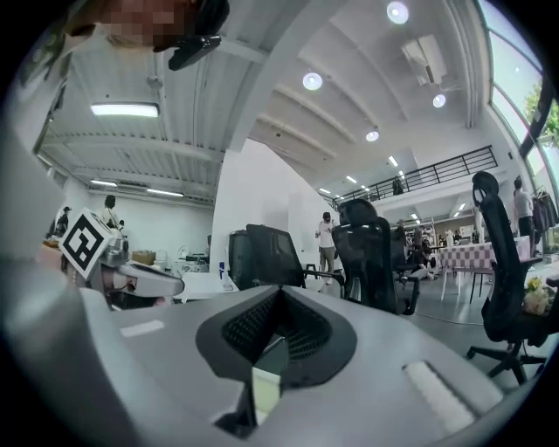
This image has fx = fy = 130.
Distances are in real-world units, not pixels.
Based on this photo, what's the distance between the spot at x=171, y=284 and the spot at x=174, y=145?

They're about 287.4 cm apart.

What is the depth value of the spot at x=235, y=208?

Around 188.5 cm.

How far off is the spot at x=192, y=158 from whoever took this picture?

237.2 cm from the camera.

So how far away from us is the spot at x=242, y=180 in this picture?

About 220.3 cm.

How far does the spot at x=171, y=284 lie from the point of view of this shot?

About 13.9 cm.

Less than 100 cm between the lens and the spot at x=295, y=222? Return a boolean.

false

